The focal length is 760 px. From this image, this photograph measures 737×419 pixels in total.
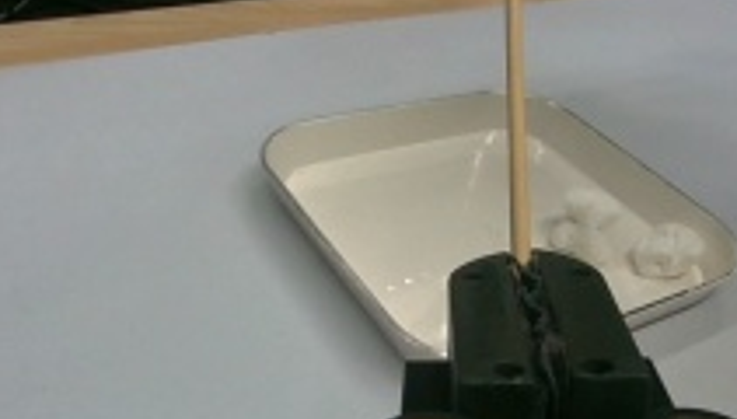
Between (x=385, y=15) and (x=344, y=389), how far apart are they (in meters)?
0.355

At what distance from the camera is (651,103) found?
41.8 cm

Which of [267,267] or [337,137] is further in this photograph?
[337,137]

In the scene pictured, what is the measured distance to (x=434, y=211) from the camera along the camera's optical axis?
1.020ft

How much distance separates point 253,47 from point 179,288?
0.198m

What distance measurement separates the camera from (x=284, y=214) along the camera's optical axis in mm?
305

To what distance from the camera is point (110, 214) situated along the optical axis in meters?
0.295

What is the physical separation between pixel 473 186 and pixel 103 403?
174 millimetres

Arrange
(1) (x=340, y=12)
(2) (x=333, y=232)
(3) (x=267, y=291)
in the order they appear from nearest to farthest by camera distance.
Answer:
(3) (x=267, y=291), (2) (x=333, y=232), (1) (x=340, y=12)

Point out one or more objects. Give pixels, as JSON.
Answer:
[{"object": "thin wooden skewer", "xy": [515, 47]}]

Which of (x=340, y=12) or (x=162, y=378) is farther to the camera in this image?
(x=340, y=12)

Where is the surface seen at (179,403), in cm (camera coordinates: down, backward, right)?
(5.7, -22.3, -5.5)

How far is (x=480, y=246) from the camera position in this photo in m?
0.294

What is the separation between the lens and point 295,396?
227 mm

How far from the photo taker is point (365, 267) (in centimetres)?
27.8

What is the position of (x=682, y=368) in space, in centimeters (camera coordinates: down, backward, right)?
(5.4, -24.7, 10.8)

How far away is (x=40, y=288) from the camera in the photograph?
0.259 metres

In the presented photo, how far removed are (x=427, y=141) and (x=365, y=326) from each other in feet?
0.410
